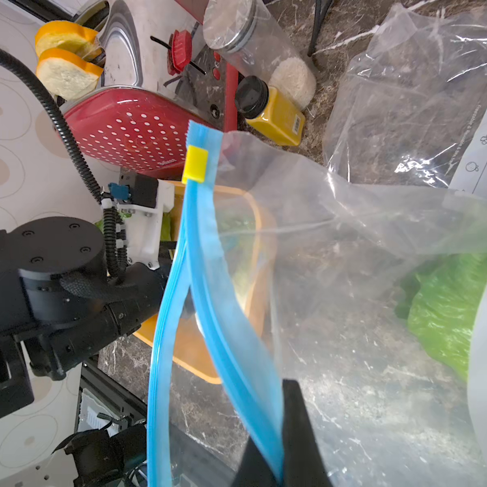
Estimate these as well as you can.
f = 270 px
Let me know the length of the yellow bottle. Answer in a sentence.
The span of the yellow bottle along its longest direction is 104 mm.
